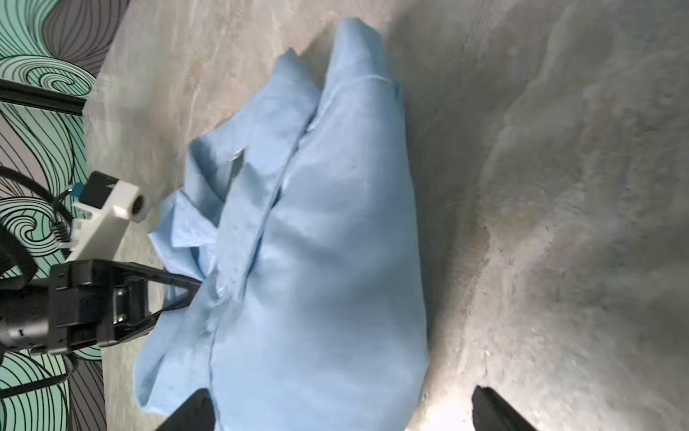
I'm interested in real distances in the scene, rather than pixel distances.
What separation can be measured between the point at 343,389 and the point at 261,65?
0.220 m

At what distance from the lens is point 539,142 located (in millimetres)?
121

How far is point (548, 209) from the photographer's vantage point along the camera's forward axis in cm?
11.9

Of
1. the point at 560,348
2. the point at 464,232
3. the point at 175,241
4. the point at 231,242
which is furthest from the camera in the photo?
the point at 175,241

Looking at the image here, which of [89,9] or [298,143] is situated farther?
[89,9]

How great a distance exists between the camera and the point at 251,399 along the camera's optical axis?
13.4 cm

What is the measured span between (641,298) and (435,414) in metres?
0.097

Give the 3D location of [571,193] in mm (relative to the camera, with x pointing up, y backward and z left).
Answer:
(7, -114, -84)

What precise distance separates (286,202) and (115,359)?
611 millimetres

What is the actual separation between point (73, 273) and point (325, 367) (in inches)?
9.38

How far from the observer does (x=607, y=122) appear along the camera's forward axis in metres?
0.108

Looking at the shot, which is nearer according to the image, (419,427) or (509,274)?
(509,274)

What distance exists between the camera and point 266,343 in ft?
0.417

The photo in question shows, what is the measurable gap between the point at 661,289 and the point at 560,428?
6.0 centimetres

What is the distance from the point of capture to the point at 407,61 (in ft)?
0.518

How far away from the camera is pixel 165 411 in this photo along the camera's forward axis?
220 mm

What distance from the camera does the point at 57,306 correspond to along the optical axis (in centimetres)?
22.8

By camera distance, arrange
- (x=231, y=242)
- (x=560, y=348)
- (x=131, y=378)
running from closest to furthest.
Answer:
(x=560, y=348) < (x=231, y=242) < (x=131, y=378)

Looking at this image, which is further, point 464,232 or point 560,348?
point 464,232

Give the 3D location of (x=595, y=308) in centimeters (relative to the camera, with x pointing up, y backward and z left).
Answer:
(-3.1, -10.9, -9.0)

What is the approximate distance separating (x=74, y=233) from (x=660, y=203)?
0.393 metres

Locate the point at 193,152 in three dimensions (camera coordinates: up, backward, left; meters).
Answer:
(0.049, -0.256, 0.127)

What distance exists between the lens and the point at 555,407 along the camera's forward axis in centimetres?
11.5
